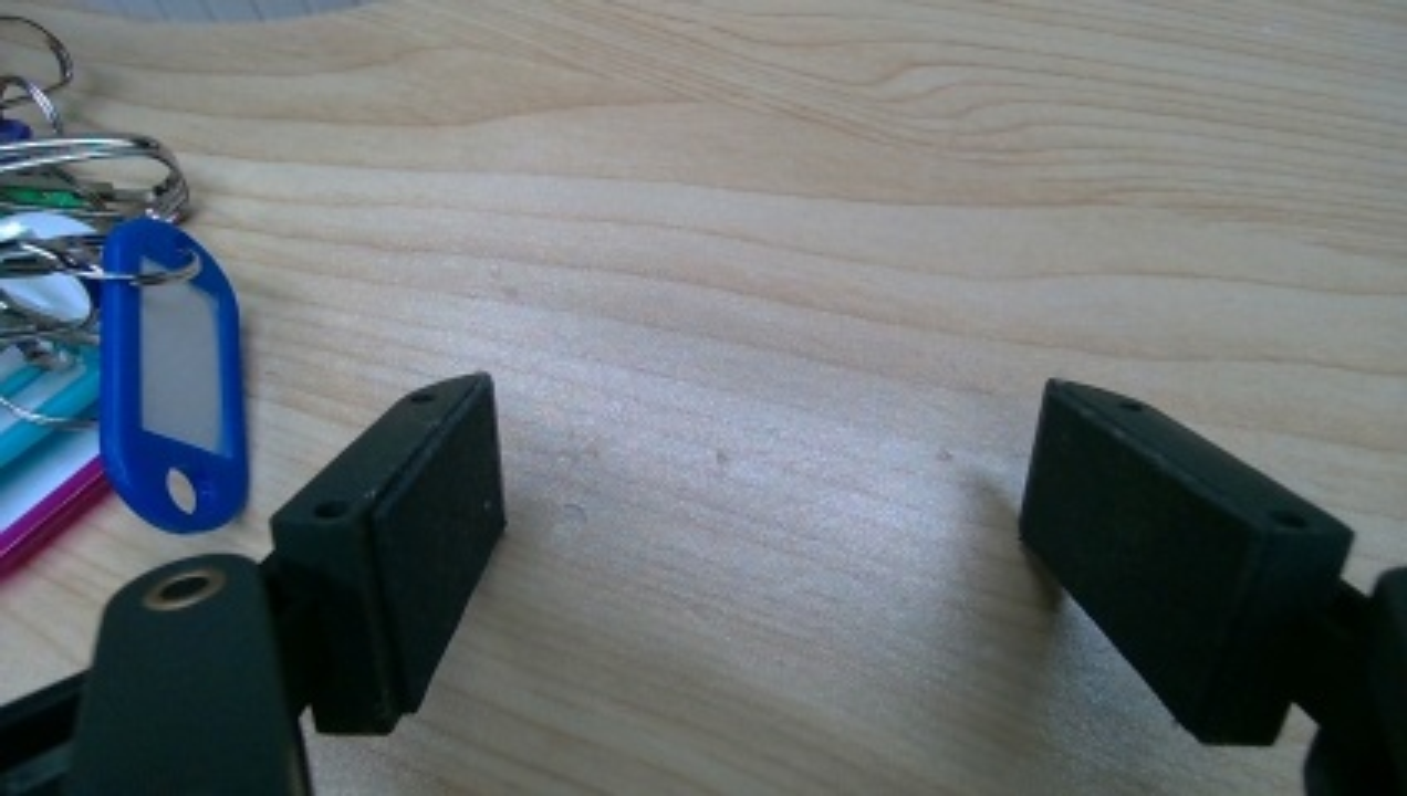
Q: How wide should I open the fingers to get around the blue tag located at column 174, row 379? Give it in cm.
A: Around 2.0 cm.
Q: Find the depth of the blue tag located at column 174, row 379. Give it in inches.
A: Around 3.9 in.
